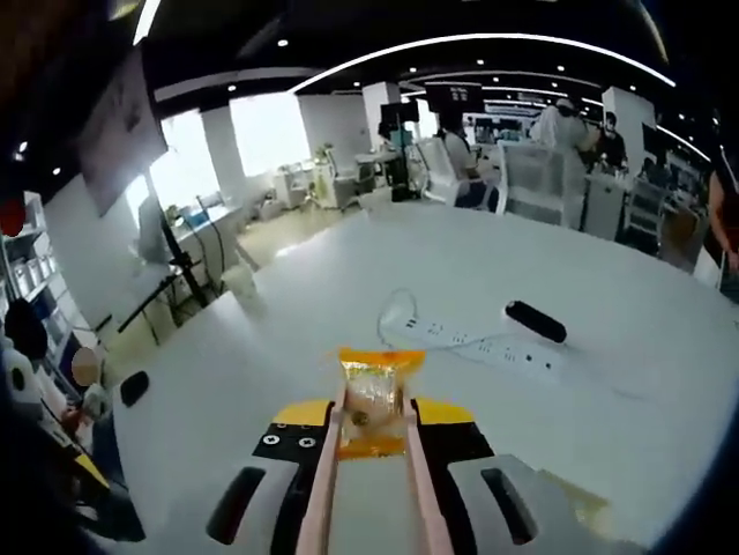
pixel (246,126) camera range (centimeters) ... 345
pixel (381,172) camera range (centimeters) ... 369
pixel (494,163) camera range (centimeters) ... 198
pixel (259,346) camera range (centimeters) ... 40
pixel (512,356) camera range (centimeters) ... 30
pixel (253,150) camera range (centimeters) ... 374
